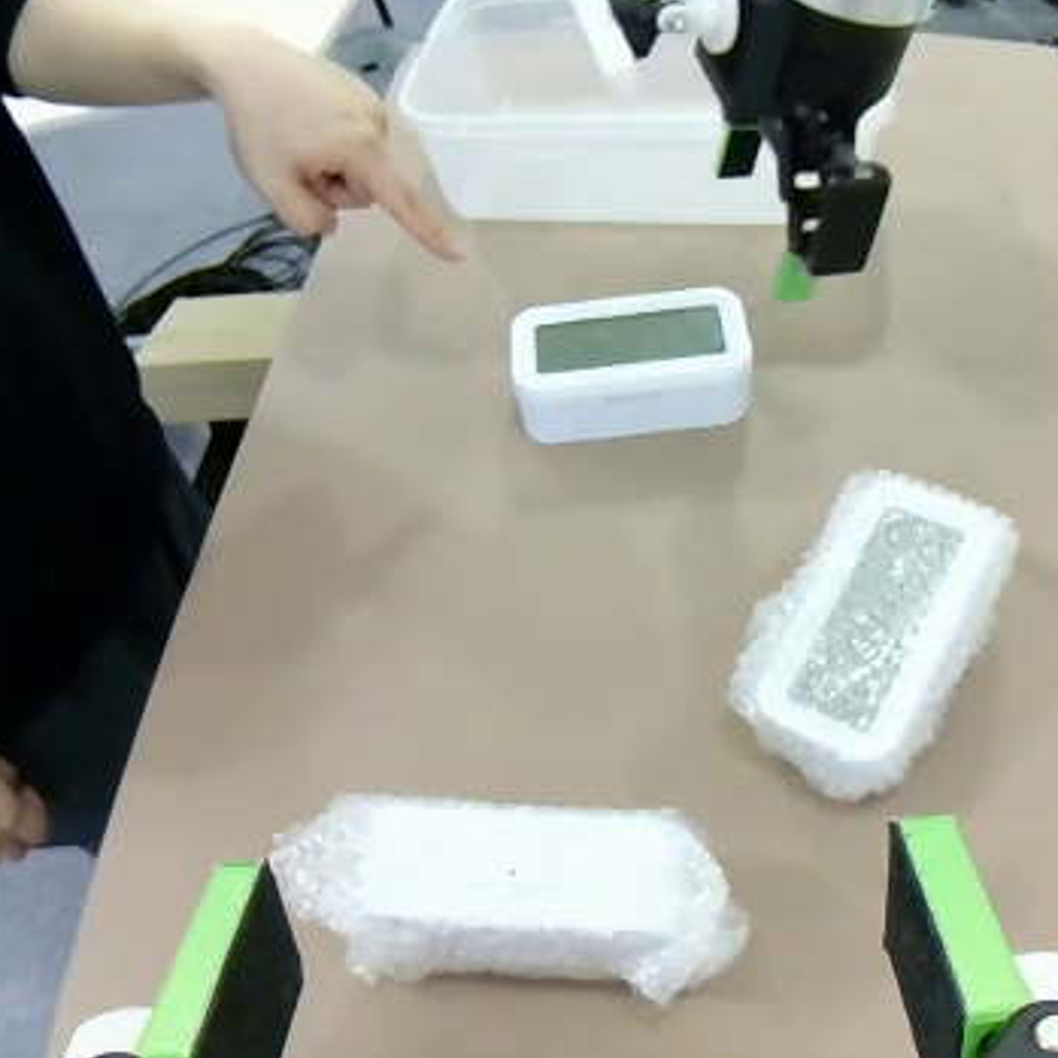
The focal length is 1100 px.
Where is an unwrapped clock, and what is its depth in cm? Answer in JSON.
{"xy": [632, 365], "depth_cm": 60.9}
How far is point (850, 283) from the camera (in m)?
0.692
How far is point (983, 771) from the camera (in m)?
0.499
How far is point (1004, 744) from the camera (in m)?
0.505
